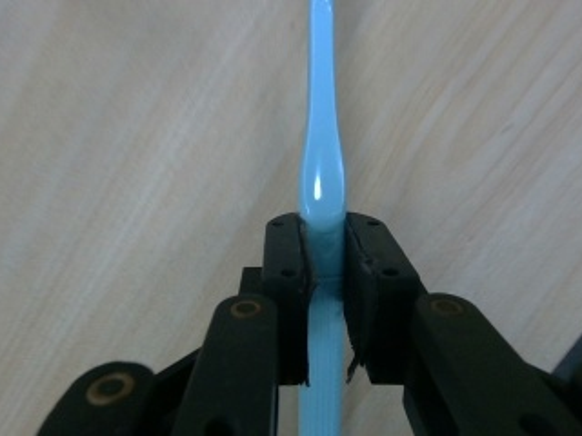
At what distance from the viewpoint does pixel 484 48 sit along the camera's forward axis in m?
0.114

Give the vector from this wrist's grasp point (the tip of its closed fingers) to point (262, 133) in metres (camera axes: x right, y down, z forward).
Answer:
(-0.018, -0.033, 0.005)

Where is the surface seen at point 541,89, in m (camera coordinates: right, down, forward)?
(0.073, -0.038, 0.115)

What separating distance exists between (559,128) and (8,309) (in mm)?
181

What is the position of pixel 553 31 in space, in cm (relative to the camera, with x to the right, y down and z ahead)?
(7.6, -5.4, 11.2)

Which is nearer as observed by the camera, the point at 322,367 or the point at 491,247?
the point at 322,367

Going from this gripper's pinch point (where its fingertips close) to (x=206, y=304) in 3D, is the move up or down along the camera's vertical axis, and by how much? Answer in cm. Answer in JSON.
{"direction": "down", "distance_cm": 2.0}

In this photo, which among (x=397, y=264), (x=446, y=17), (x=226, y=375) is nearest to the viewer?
(x=226, y=375)

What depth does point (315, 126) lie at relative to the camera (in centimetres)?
9.1

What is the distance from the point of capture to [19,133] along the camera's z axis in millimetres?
120

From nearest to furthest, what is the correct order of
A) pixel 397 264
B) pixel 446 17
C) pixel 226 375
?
1. pixel 226 375
2. pixel 397 264
3. pixel 446 17

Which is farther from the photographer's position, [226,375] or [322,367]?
[322,367]

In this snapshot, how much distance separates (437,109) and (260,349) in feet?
0.296

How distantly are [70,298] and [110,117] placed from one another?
0.059m

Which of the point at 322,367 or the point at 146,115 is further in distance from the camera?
the point at 146,115

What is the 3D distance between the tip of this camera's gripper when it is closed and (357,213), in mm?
13

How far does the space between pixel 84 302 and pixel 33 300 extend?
0.017 meters

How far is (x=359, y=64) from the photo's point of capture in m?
0.115

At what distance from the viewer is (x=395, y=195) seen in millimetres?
120

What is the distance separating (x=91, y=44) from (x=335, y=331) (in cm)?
10.8

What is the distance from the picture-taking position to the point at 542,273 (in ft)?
0.402

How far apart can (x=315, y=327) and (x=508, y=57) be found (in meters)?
0.095

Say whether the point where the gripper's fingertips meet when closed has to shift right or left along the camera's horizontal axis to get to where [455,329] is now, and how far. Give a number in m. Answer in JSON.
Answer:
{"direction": "right", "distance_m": 0.017}

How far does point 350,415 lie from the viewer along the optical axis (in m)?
0.131

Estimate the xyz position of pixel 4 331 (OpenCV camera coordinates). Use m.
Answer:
(-0.094, 0.037, 0.128)

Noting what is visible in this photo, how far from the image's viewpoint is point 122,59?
0.383 feet

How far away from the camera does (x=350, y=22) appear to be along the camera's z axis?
4.47 inches
